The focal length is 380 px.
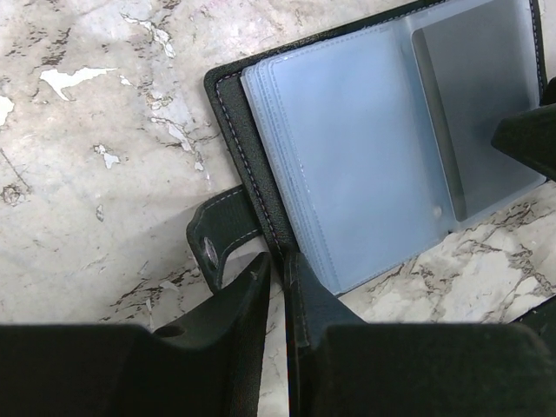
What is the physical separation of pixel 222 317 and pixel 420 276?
0.129 metres

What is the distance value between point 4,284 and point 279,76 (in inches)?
4.47

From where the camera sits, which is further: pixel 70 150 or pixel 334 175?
pixel 334 175

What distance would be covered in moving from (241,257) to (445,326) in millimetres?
120

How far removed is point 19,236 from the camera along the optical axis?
0.404 ft

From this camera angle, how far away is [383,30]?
0.473ft

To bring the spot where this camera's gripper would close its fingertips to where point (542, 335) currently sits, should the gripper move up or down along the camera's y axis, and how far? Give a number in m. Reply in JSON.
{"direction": "down", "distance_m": 0.060}

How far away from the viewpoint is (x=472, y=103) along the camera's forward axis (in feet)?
0.525

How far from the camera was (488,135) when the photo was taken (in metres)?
0.166

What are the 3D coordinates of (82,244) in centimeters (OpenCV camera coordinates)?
(-6.6, 1.2, 13.0)

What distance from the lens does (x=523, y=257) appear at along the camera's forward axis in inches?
8.08

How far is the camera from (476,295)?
0.648 ft

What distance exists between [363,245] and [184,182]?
0.076 meters

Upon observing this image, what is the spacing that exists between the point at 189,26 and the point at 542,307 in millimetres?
244

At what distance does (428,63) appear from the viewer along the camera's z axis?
151 mm

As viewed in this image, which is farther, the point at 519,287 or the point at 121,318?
the point at 519,287

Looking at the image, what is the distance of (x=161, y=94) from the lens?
13.0 centimetres

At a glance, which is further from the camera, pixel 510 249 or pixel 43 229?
pixel 510 249

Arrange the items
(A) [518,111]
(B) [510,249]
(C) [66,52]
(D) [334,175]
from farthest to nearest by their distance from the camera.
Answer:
(B) [510,249], (A) [518,111], (D) [334,175], (C) [66,52]

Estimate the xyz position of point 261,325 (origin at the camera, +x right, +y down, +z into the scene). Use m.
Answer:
(-0.005, 0.034, 0.109)

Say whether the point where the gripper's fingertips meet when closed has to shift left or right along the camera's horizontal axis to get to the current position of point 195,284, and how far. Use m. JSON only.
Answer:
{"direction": "left", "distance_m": 0.031}

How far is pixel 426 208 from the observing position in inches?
6.43

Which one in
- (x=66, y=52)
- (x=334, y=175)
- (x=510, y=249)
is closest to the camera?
(x=66, y=52)

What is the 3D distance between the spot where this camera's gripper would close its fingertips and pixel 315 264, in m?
0.015

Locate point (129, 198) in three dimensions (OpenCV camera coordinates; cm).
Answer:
(-5.1, -0.3, 13.2)

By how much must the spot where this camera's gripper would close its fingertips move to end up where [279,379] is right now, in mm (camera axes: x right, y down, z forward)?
(1, 55, 16)
